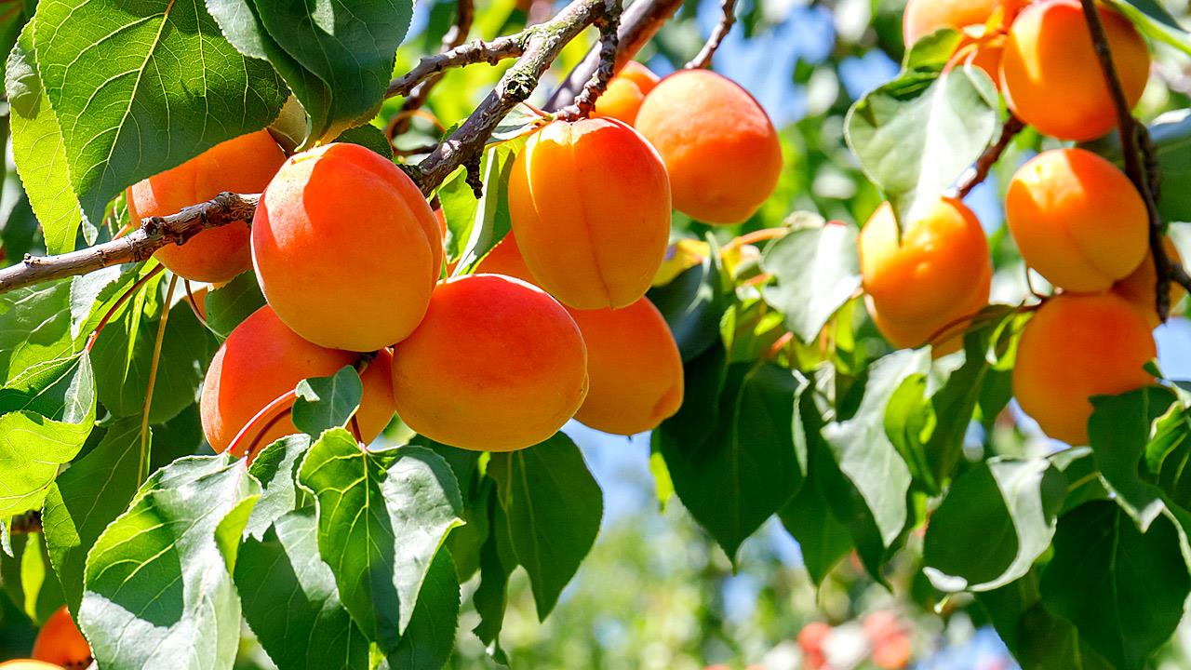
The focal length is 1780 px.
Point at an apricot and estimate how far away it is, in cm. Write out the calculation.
Location: (345, 248)
Endpoints: (310, 151), (381, 346)
Size in the image = √((381 - 310)² + (346 - 151)²) = 208 px
Physical size ≈ 4.8 cm
Distance from the camera = focal length · physical size / size in the image = 1780 · 4.8 / 208 = 41.1 cm
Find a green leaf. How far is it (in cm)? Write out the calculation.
Location: (380, 525)
Endpoints: (347, 432), (392, 649)
Size in the image = √((392 - 347)² + (649 - 432)²) = 222 px
Physical size ≈ 4.8 cm
Distance from the camera = focal length · physical size / size in the image = 1780 · 4.8 / 222 = 38.5 cm
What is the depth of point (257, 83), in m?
0.445
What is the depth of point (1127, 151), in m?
0.608
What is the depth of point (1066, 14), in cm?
60.2
